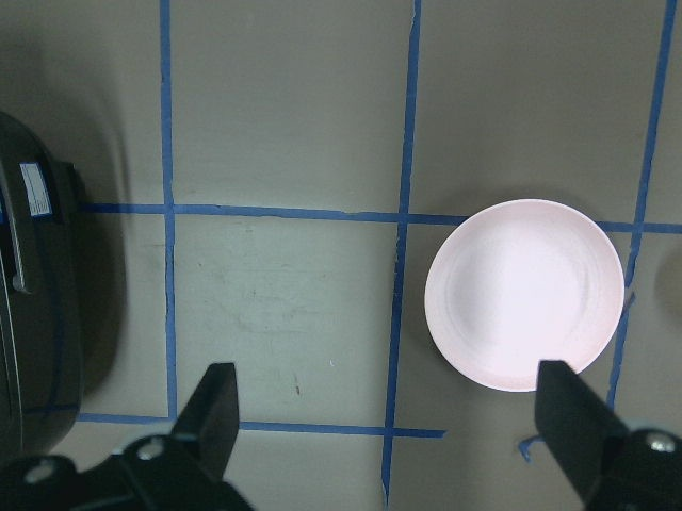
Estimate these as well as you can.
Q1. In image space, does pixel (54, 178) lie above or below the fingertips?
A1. In the picture, pixel (54, 178) is above the fingertips.

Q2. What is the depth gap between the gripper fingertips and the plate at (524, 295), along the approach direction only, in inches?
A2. About 13.8 inches along the axis.

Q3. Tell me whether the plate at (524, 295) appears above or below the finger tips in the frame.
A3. In the frame, the plate at (524, 295) is above the finger tips.

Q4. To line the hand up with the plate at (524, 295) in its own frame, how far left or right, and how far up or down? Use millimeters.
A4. Shift 161 millimeters to the right and 77 millimeters down.

